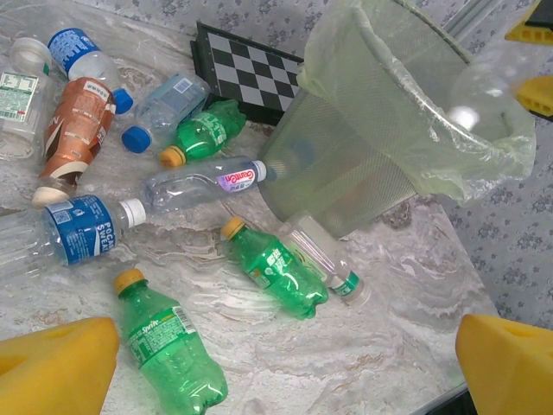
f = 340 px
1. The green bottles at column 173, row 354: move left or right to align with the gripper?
right
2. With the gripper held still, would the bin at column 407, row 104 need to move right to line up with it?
No.
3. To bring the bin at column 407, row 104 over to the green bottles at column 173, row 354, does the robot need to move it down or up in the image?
down
